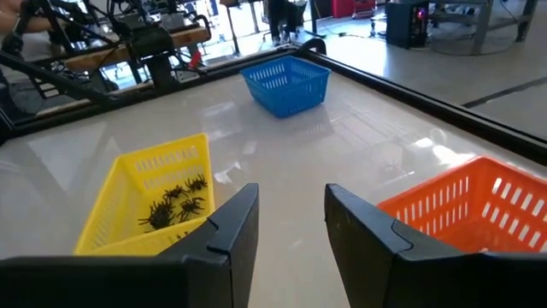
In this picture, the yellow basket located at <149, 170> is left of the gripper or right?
Left.

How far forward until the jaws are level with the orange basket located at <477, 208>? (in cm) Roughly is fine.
11 cm along the approach axis.

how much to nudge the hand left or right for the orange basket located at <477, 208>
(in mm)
164 mm to the right, approximately.

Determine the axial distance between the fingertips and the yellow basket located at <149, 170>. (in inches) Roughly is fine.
9 in from the fingertips.

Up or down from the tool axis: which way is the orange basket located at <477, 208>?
To aim directly at the orange basket located at <477, 208>, the end effector must shift, in its own frame, down.

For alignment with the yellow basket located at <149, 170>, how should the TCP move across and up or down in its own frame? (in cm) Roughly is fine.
Go 16 cm to the left and 9 cm down.

